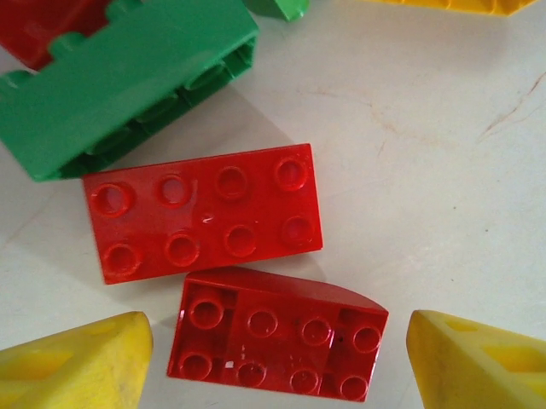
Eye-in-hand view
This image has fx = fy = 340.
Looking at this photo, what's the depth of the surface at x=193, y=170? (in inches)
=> ~3.5 inches
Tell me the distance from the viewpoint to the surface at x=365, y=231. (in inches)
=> ~4.7 inches
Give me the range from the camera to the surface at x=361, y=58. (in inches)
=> ~4.4 inches
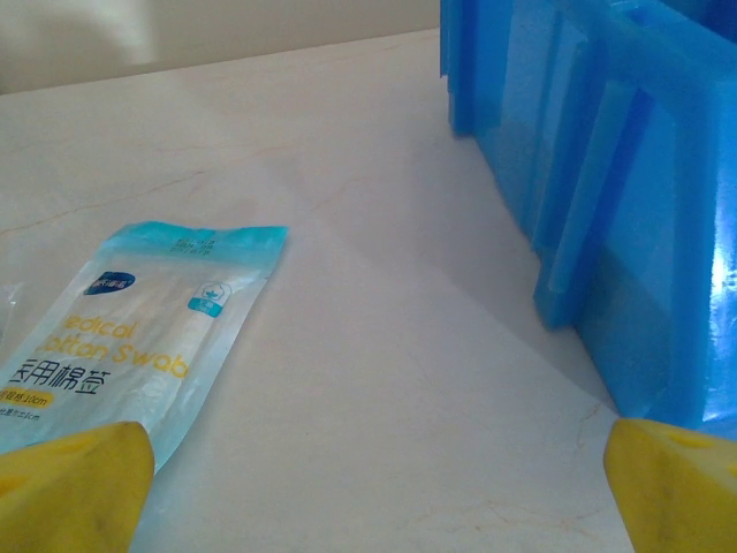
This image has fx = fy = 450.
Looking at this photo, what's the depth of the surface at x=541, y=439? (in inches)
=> ~5.8 inches
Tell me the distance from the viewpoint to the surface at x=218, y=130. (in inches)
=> ~11.7 inches
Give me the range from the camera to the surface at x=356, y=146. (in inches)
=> ~10.6 inches
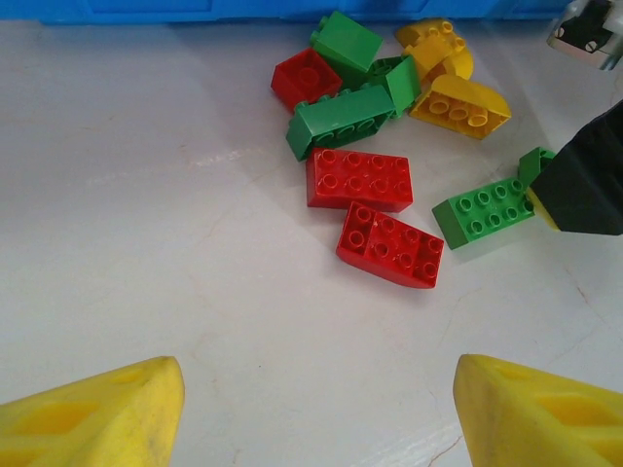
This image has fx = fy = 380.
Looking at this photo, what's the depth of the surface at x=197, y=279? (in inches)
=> ~8.1 inches
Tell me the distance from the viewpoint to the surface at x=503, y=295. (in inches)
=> ~10.1 inches
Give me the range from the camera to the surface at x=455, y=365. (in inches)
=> ~9.1 inches
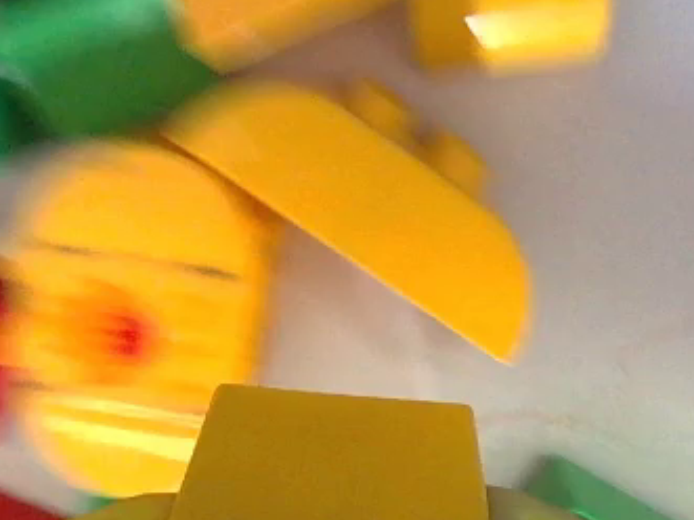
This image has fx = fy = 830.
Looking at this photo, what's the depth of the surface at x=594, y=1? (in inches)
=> ~5.2 inches
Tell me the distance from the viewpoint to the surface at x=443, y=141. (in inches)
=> ~5.3 inches
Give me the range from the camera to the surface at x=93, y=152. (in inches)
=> ~5.3 inches
